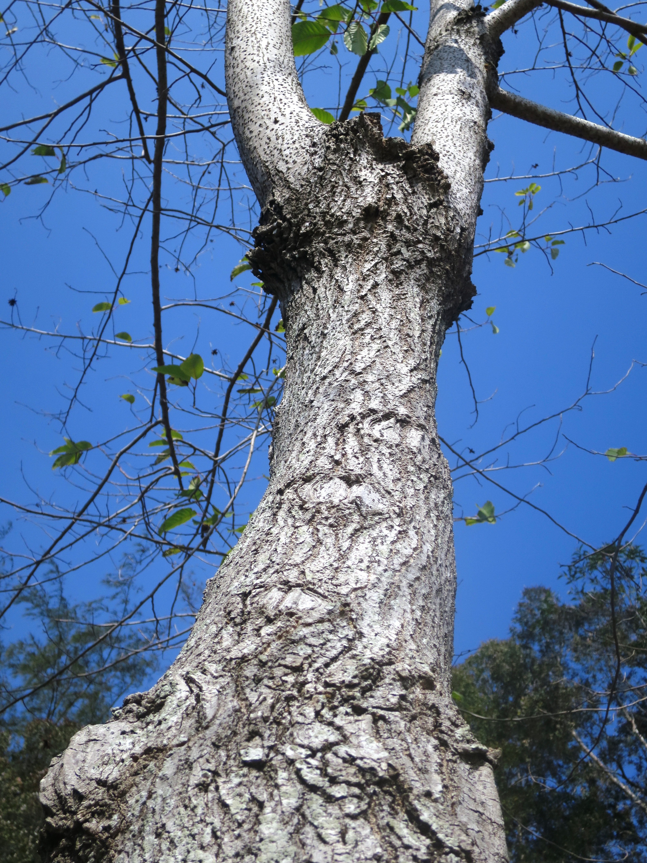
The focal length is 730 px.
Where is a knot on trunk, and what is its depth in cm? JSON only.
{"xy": [366, 214], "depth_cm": 119.0}
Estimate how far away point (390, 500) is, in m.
0.947
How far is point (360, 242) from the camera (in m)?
1.176
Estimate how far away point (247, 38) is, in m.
1.586
